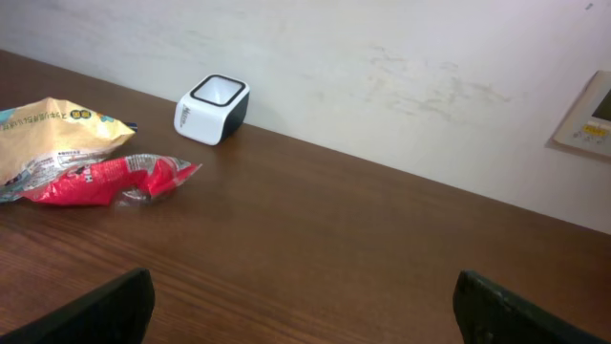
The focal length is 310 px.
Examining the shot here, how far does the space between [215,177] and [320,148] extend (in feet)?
0.795

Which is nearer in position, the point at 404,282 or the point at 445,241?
the point at 404,282

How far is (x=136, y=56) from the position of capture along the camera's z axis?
25.07 inches

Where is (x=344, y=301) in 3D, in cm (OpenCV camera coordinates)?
(4.1, 13.1, 30.9)

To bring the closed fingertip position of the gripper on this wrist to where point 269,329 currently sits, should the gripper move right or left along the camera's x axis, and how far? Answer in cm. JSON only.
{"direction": "left", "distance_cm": 2.8}

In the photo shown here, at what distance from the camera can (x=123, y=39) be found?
62.7 cm

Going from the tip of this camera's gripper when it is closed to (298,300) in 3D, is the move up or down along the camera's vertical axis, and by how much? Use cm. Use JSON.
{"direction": "down", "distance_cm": 9.0}

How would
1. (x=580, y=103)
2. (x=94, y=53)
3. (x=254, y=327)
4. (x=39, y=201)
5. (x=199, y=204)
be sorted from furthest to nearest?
(x=94, y=53) → (x=580, y=103) → (x=199, y=204) → (x=39, y=201) → (x=254, y=327)

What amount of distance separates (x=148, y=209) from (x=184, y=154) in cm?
14.4

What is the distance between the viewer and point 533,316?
6.5 centimetres

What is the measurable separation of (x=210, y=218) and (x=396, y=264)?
232 mm

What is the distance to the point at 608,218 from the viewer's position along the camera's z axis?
0.579 m

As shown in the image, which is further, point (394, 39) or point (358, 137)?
point (358, 137)

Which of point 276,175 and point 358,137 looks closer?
point 276,175

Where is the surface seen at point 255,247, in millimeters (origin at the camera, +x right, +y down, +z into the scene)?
(-53, 86, 346)

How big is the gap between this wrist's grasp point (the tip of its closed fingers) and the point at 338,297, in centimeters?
24.0

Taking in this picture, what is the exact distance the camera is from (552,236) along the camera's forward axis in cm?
53.7

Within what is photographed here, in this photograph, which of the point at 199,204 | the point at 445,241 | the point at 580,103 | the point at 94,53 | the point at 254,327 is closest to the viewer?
the point at 254,327

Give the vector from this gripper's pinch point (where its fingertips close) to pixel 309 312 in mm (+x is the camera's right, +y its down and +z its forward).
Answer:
(7, 98, 194)

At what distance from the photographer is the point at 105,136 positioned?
38.3cm

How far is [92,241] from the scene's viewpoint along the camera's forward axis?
300 mm

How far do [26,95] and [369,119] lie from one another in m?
0.609

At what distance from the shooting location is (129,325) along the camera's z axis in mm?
83

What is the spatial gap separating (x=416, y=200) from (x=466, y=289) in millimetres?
468

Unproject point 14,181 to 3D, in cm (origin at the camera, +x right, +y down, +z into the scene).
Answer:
(-30.1, 1.1, 32.1)

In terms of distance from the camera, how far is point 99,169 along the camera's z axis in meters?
0.322

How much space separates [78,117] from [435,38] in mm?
531
